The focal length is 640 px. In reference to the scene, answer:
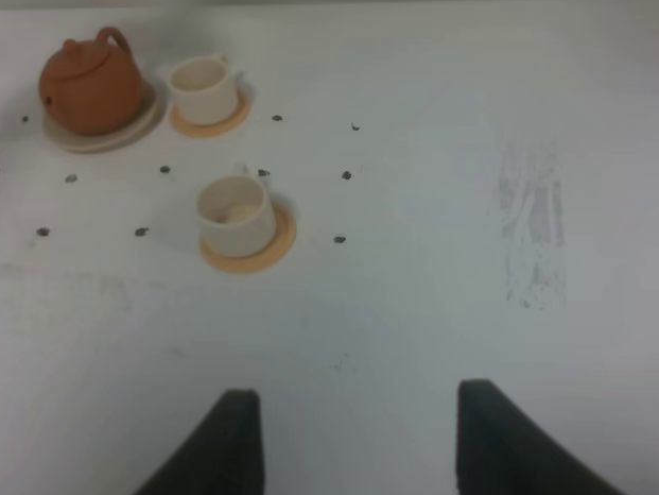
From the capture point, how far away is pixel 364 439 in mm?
376

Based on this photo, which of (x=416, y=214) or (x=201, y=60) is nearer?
(x=416, y=214)

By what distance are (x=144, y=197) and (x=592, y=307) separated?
354 mm

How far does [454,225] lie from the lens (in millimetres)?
478

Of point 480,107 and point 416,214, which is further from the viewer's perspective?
point 480,107

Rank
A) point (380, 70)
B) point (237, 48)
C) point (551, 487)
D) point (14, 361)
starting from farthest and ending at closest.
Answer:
point (237, 48) > point (380, 70) > point (14, 361) > point (551, 487)

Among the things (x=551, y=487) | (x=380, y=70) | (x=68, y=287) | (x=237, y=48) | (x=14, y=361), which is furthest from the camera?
(x=237, y=48)

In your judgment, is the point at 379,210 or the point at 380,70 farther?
the point at 380,70

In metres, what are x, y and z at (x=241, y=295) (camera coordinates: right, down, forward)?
(-0.063, 0.035, 0.456)

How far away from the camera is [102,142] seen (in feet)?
1.860

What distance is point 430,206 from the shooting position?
1.619 feet

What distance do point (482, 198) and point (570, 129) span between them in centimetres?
10.8

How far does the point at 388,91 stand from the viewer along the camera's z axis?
594 mm

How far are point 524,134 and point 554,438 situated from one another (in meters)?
0.267

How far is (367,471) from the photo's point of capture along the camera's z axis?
1.191 feet

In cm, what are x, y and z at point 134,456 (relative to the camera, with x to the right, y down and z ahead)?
(-11.7, 12.5, 38.4)

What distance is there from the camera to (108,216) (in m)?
0.524

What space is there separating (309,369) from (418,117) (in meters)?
0.264

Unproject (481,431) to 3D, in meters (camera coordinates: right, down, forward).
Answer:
(0.024, 0.029, 0.099)

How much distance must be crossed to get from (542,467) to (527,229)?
40.2 centimetres

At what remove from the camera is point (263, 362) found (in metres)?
0.417

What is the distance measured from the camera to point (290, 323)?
0.436 m

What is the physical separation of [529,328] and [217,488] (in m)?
0.358
